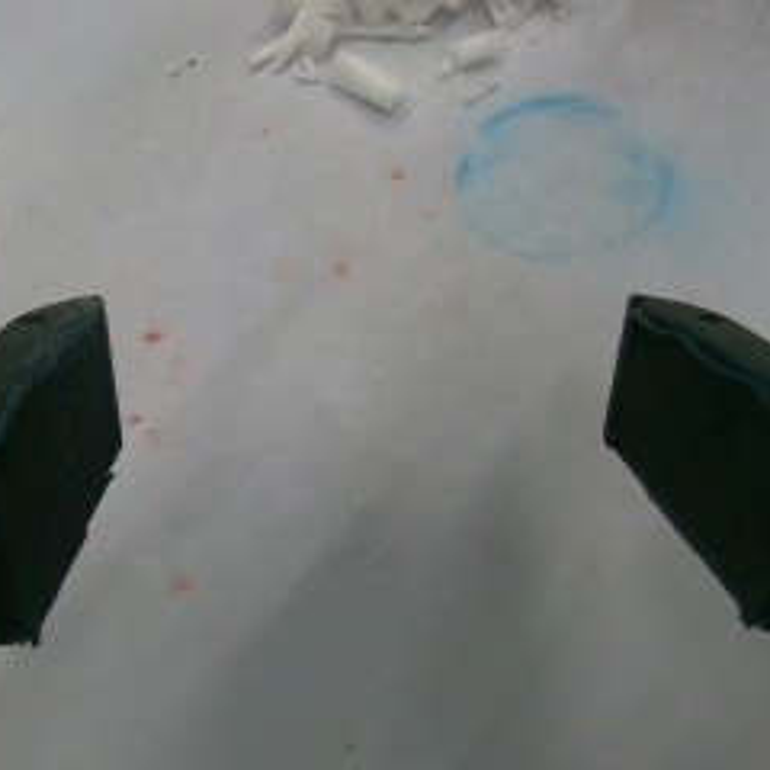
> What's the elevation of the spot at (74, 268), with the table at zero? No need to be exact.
Its height is 0 centimetres.
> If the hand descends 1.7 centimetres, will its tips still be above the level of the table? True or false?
true
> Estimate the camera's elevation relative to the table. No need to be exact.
The camera is at 12 centimetres.
